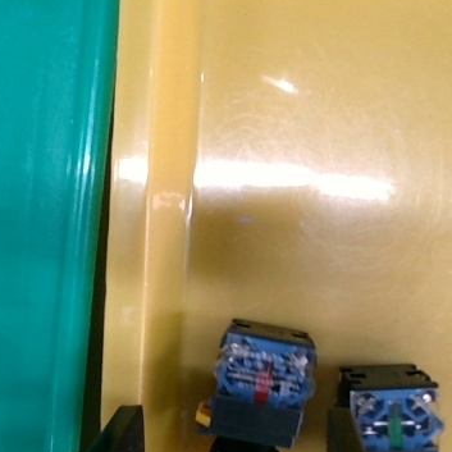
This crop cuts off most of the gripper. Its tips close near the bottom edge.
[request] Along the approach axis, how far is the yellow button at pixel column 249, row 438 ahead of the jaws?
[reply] 0.016 metres
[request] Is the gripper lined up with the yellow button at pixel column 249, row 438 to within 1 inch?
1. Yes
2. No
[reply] 1. Yes
